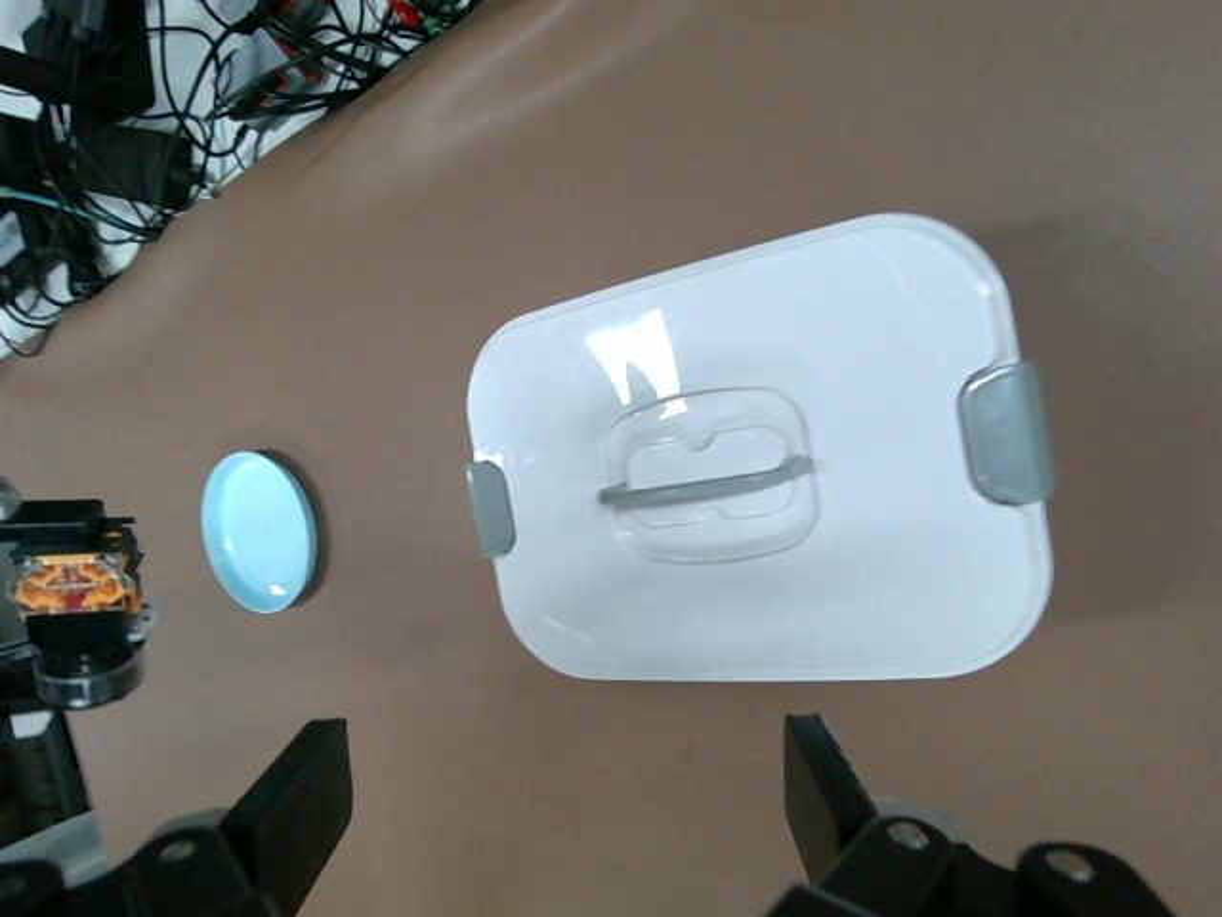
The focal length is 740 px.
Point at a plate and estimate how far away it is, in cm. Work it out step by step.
Pixel: (256, 514)
Edge pixels: (258, 455), (258, 612)
Size in the image = 612 - 455 = 157 px
Actual size: about 18.7 cm
Depth = focal length * actual size / size in the image = 740 * 18.7 / 157 = 88.1 cm
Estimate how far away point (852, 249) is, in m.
0.37
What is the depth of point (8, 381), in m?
1.11
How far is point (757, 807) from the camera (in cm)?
59.9
